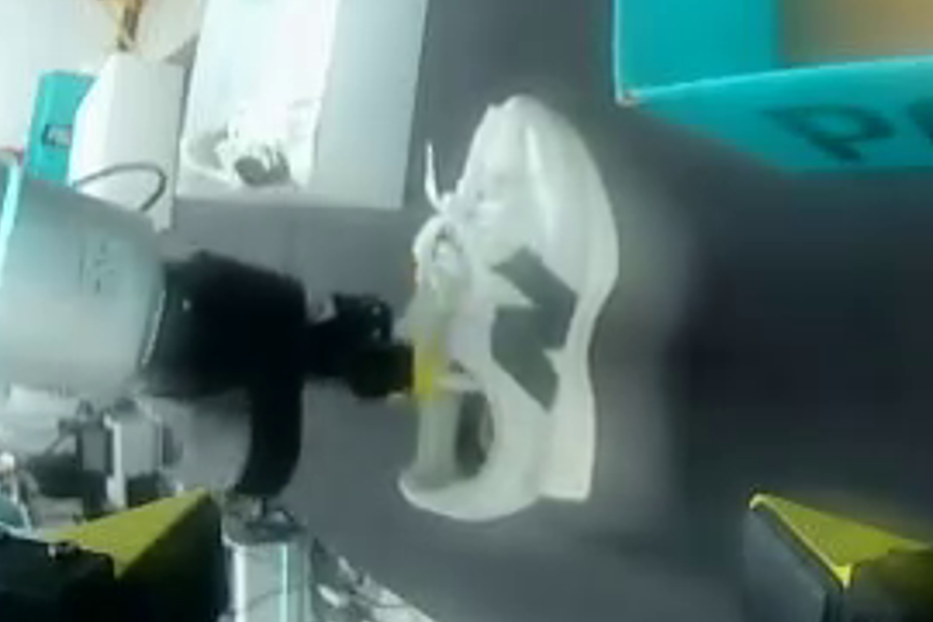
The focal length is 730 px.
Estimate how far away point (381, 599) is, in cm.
192.0
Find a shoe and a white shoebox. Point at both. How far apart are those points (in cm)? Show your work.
Shoe: pixel (520, 260), depth: about 45.7 cm
White shoebox: pixel (333, 133), depth: about 61.2 cm
Difference in the image plane: about 18.6 cm
Depth difference = 61.2 - 45.7 = 15.5 cm
Distance = sqrt(difference in the image plane^2 + depth difference^2) = sqrt(18.6^2 + 15.5^2) = 24.2 cm
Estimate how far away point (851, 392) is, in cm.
35.2
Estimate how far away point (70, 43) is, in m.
3.932
